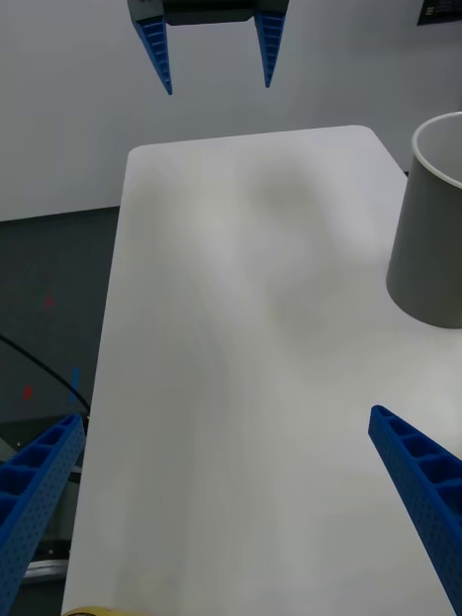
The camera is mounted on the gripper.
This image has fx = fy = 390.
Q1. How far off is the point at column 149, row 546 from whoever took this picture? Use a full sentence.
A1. The point at column 149, row 546 is at a depth of 394 mm.

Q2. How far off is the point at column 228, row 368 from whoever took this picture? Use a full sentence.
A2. The point at column 228, row 368 is at a depth of 533 mm.

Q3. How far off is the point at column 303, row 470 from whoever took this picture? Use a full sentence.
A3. The point at column 303, row 470 is at a depth of 440 mm.

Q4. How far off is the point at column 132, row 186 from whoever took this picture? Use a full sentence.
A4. The point at column 132, row 186 is at a depth of 843 mm.

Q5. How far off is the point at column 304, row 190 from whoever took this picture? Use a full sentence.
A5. The point at column 304, row 190 is at a depth of 804 mm.

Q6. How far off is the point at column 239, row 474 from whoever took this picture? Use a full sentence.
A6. The point at column 239, row 474 is at a depth of 440 mm.

